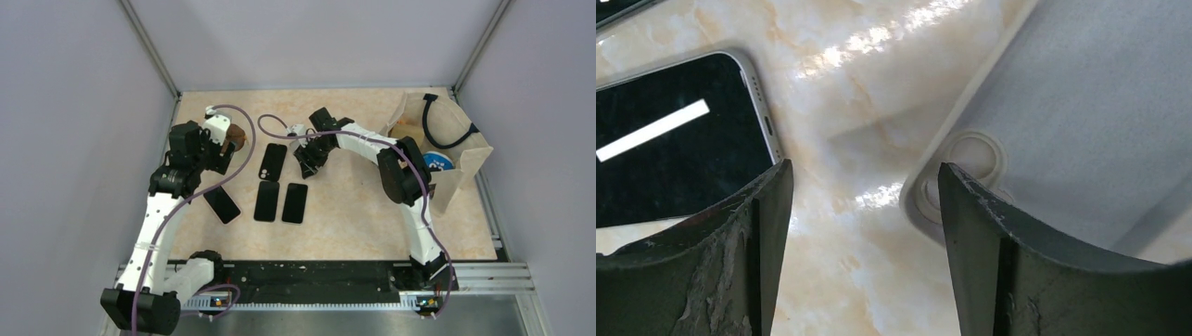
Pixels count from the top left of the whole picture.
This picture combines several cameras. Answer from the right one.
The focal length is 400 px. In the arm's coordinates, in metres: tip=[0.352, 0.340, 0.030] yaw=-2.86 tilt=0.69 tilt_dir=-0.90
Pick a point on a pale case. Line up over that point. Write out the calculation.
Pale case: at (1133, 57)
Spot straight below the gripper: (875, 161)
Gap right in the picture ≈ 0.085 m
Gap up in the picture ≈ 0.044 m
Picture right, in the arm's axes = (cos(yaw), sin(yaw)) = (cos(-2.86), sin(-2.86)) = (-0.961, -0.278)
Picture up, in the arm's axes = (-sin(yaw), cos(yaw)) = (0.278, -0.961)
Move = gap right * picture right + gap up * picture up = 0.085 * (-0.961, -0.278) + 0.044 * (0.278, -0.961) = (-0.069, -0.066) m
Goal = tip + move = (0.352, 0.340) + (-0.069, -0.066) = (0.283, 0.274) m
Length of the move = sqrt((-0.069)^2 + (-0.066)^2) = 0.095 m
Lined up before the move (within 0.02 m)? 0.095 >= 0.02, so no
